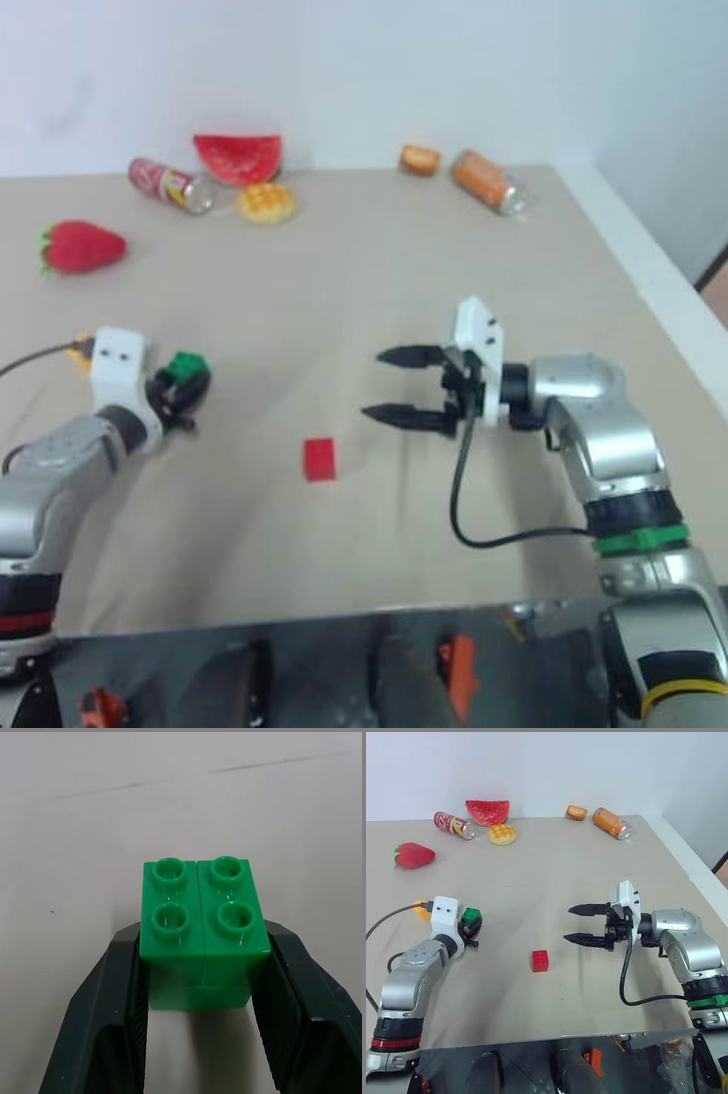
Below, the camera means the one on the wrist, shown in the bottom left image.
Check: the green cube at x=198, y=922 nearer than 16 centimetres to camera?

Yes

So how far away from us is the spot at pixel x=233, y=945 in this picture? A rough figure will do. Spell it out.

Seven centimetres

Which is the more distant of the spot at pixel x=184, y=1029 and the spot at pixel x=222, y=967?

The spot at pixel x=184, y=1029

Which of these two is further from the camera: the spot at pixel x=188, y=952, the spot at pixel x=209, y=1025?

The spot at pixel x=209, y=1025

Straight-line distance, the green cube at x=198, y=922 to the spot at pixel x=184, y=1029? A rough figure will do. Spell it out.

Four centimetres

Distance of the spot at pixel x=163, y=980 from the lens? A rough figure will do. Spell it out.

Eight centimetres

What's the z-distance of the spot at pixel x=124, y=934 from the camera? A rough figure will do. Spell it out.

Eight centimetres

